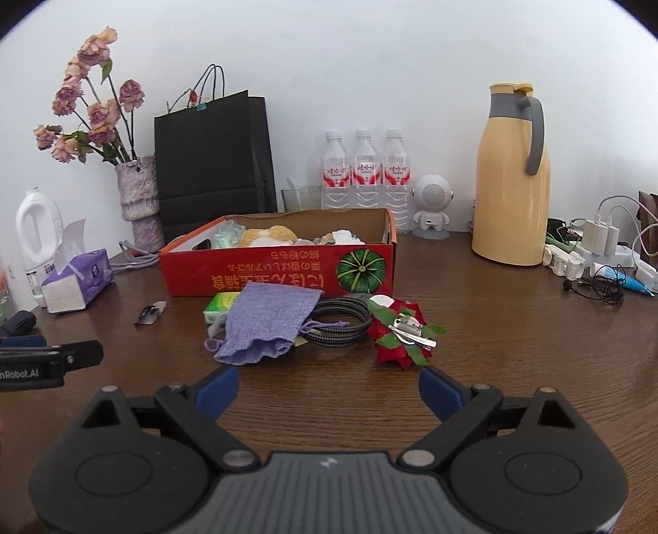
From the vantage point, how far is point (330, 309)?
13.08 inches

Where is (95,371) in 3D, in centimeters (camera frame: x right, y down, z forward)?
(-25.8, 8.3, 25.5)

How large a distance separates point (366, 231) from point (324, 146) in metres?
0.23

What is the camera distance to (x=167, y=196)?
0.58 metres

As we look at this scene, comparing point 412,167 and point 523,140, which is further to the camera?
point 412,167

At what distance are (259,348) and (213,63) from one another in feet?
2.25

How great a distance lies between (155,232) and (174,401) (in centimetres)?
71.0

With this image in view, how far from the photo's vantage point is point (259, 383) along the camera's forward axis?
0.25 meters

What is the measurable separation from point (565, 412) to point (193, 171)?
2.207ft

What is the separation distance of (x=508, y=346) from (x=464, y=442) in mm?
247

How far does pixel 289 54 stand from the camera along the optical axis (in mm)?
513

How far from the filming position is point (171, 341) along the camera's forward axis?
1.012ft

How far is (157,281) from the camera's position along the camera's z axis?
47.6 cm

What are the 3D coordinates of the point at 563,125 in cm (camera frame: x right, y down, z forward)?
(55.6, -40.8, 48.5)

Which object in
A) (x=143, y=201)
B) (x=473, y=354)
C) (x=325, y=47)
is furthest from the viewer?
(x=143, y=201)

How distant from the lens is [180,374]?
257 millimetres

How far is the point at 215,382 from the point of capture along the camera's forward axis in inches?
4.05

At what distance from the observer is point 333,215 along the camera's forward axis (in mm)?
546

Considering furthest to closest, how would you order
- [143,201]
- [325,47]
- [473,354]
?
[143,201] > [325,47] > [473,354]

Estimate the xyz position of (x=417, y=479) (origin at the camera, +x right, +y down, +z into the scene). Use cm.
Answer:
(1.6, 3.5, 4.9)

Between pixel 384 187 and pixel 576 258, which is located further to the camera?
pixel 384 187

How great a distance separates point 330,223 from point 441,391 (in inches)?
18.87

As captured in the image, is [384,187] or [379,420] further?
[384,187]
